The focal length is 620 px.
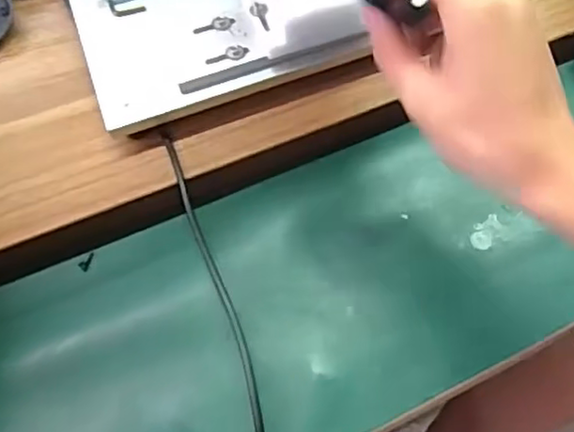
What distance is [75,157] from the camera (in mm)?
432

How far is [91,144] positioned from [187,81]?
0.077 meters

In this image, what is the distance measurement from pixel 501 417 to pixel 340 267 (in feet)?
0.780

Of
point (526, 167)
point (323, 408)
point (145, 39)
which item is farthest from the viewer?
point (145, 39)

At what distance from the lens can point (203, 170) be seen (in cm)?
42.1

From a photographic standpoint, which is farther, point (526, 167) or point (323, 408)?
point (323, 408)

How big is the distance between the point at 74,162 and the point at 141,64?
0.249ft

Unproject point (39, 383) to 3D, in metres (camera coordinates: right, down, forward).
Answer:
(-0.137, 0.092, 0.400)

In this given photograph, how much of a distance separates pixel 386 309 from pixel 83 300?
18.7 centimetres

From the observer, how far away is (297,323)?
1.310 feet

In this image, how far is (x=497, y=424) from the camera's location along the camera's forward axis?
1.768ft

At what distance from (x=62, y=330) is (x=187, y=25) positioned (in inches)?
8.23

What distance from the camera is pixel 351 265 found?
41.5cm

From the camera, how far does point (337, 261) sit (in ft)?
1.366

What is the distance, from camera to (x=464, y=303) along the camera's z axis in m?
0.413

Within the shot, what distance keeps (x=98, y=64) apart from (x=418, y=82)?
0.240m

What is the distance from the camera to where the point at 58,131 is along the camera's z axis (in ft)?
1.443

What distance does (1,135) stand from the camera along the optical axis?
440mm

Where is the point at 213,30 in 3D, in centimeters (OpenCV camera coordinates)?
(-4.9, -12.7, 42.9)

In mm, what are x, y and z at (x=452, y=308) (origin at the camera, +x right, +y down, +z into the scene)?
(111, 61, 413)

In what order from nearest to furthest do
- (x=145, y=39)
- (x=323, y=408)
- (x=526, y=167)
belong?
(x=526, y=167) → (x=323, y=408) → (x=145, y=39)
